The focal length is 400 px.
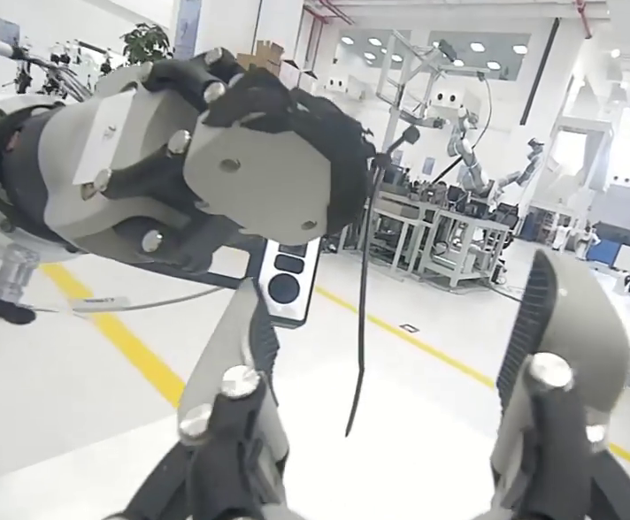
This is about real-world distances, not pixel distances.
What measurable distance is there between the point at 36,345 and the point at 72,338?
12.1 cm

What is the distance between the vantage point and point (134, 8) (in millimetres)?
6886

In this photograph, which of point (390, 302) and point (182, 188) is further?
point (390, 302)

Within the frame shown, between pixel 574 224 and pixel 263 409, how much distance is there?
7.20m

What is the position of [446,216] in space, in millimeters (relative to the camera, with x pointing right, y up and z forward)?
(1475, 474, 4174)

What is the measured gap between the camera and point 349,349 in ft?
7.47

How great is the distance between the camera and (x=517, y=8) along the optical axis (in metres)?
5.80

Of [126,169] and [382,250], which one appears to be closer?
[126,169]

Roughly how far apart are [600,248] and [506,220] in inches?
109.38

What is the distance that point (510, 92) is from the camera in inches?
233.38

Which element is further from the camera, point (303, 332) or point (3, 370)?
point (303, 332)

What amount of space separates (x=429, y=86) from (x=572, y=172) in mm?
3012

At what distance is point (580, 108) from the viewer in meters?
5.74

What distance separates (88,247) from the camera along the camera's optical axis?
0.17m

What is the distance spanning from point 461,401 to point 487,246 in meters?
2.89

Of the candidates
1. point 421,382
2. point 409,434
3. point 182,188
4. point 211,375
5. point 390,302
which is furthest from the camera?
point 390,302

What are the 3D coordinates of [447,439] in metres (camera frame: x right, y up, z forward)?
(0.189, -0.255, 0.521)

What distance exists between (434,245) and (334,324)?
2.15 m

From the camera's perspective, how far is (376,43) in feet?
22.53

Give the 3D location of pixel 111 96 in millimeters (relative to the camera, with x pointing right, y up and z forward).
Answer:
(-76, 63, 174)

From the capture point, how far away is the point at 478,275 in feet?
13.94

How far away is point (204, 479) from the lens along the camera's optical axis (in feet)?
0.23

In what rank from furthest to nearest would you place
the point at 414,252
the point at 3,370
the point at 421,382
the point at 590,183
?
the point at 590,183 > the point at 414,252 > the point at 421,382 > the point at 3,370
